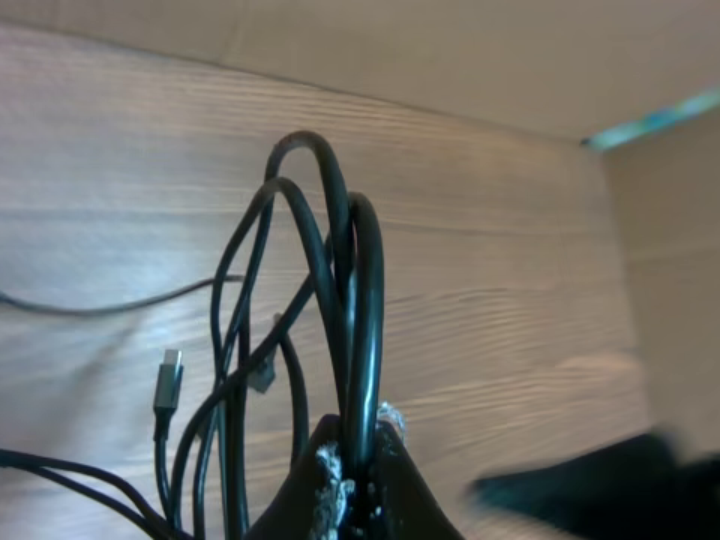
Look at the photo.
Prompt: What depth would a depth sensor at the camera report for the surface at (284, 125)?
Response: 54.8 cm

Prompt: how far away is the surface at (188, 113) from the camera in this shot
Response: 48.9 cm

Prompt: Figure out the depth difference between the surface at (242, 156) and the closer surface at (116, 189)
Response: 7.4 cm

Prompt: From where the camera stands, is the surface at (470, 23) or the surface at (9, 338) closer?
Response: The surface at (9, 338)

